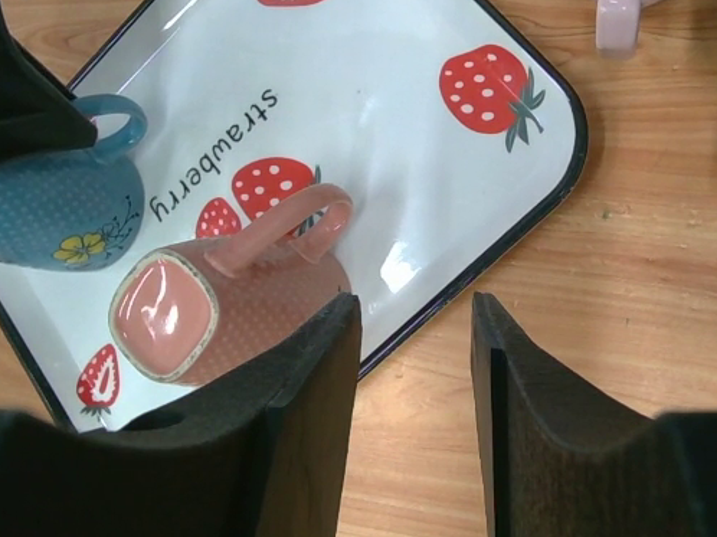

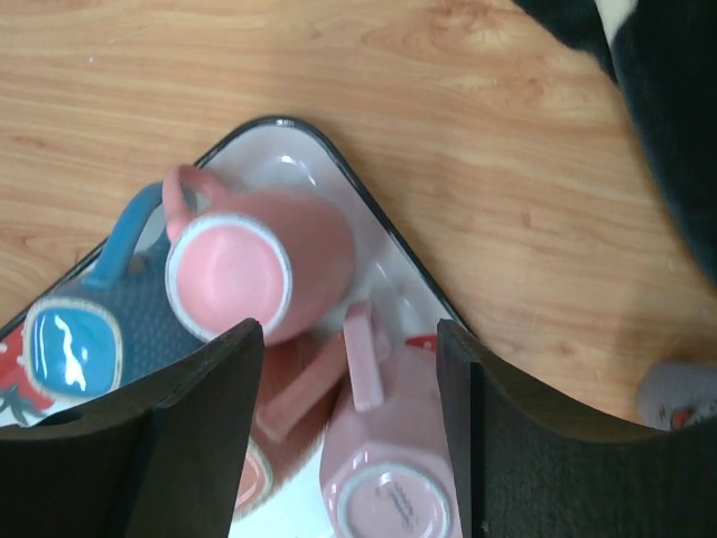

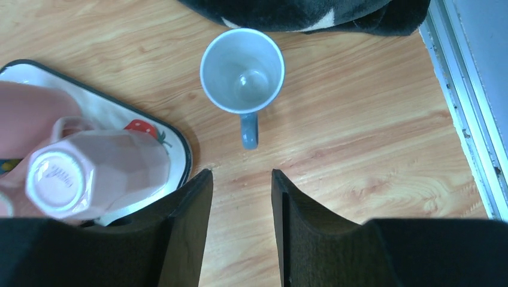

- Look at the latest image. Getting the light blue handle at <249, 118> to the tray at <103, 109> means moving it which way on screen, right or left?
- left
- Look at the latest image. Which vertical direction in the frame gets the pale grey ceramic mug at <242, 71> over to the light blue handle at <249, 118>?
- down
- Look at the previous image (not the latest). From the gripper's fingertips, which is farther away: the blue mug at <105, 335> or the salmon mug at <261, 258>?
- the blue mug
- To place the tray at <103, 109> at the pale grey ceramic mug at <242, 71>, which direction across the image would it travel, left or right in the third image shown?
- right
